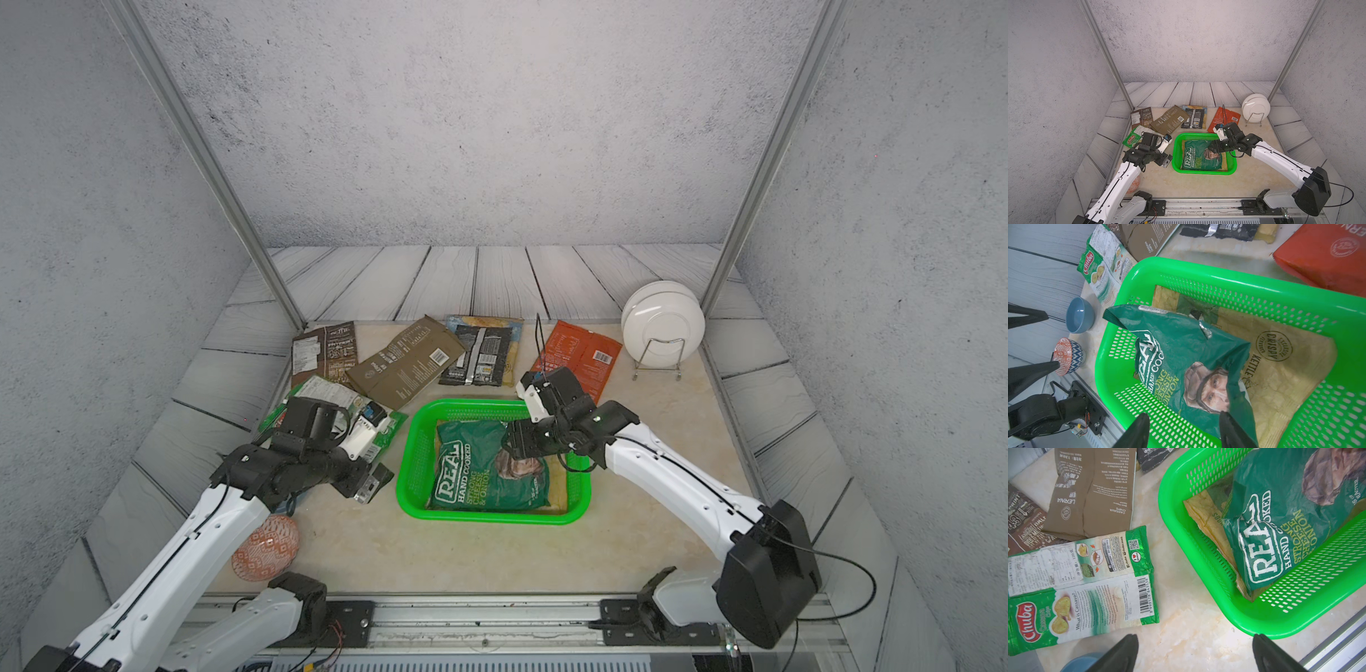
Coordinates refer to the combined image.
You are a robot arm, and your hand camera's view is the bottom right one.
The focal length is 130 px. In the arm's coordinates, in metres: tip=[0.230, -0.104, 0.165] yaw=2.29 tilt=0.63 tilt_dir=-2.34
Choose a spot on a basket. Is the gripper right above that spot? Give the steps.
Basket: pixel (1259, 618)
Going straight down, the gripper lands at: (1195, 605)
Error right in the picture ≈ 0.082 m
Error up in the picture ≈ -0.003 m
Picture right, in the arm's axes = (cos(yaw), sin(yaw)) = (cos(2.29), sin(2.29)) = (-0.659, 0.752)
Picture up, in the arm's axes = (-sin(yaw), cos(yaw)) = (-0.752, -0.659)
Move = error right · picture right + error up · picture up = 0.082 · (-0.659, 0.752) + (-0.003) · (-0.752, -0.659) = (-0.052, 0.064) m
New position = tip + move = (0.230, -0.104) + (-0.052, 0.064) = (0.178, -0.040) m
Length of the move = √((-0.052)² + 0.064²) = 0.082 m
Lined up (within 0.02 m)? 0.082 ≥ 0.02, so no
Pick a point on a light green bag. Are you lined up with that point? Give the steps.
Light green bag: pixel (1085, 583)
Going straight down, the gripper lands at: (1195, 605)
Error right in the picture ≈ -0.213 m
Error up in the picture ≈ 0.042 m
Picture right, in the arm's axes = (cos(yaw), sin(yaw)) = (cos(2.29), sin(2.29)) = (-0.659, 0.752)
Picture up, in the arm's axes = (-sin(yaw), cos(yaw)) = (-0.752, -0.659)
Move = error right · picture right + error up · picture up = -0.213 · (-0.659, 0.752) + 0.042 · (-0.752, -0.659) = (0.109, -0.188) m
New position = tip + move = (0.230, -0.104) + (0.109, -0.188) = (0.339, -0.292) m
Length of the move = √(0.109² + (-0.188)²) = 0.217 m
Lined up (within 0.02 m)? 0.217 ≥ 0.02, so no
